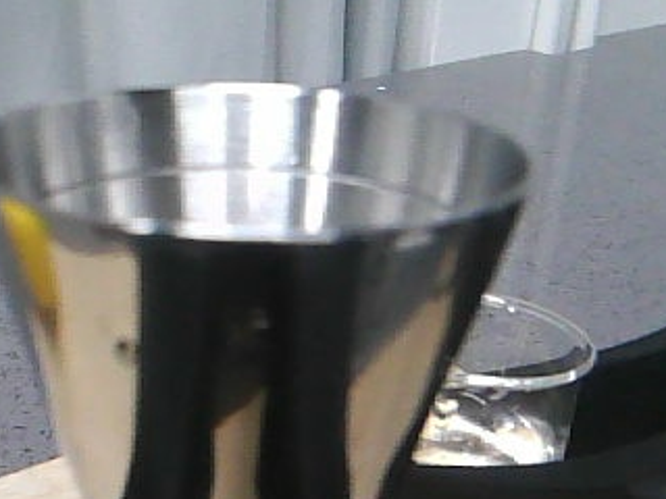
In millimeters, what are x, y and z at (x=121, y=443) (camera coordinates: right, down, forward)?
(-16, 14, 74)

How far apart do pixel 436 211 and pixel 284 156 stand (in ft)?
0.057

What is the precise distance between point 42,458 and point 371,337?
272 millimetres

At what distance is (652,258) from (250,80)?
31.0cm

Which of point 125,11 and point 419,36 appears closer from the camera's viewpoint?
point 125,11

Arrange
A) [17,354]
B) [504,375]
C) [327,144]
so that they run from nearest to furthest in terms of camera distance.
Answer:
[327,144] < [504,375] < [17,354]

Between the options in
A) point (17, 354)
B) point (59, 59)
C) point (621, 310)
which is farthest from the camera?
point (59, 59)

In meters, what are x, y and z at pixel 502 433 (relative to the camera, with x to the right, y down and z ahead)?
(0.039, 0.043, 0.243)

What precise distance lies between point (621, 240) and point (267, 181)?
1.410 ft

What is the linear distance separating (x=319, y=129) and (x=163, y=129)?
0.055 ft

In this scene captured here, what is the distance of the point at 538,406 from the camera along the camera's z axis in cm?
24.2

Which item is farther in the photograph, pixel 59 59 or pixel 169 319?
pixel 59 59

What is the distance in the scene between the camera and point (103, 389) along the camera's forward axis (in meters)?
0.073

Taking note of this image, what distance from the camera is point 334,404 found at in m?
0.071

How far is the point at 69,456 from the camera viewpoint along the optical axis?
83mm

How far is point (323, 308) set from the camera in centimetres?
6.6

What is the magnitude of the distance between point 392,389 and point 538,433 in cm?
18.0

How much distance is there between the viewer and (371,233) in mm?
65

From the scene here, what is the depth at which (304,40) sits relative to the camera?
0.728 m

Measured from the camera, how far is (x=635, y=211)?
1.803 ft

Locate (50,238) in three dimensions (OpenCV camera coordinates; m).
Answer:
(-0.019, -0.001, 0.068)

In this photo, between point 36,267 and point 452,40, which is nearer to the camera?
point 36,267

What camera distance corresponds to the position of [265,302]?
65mm
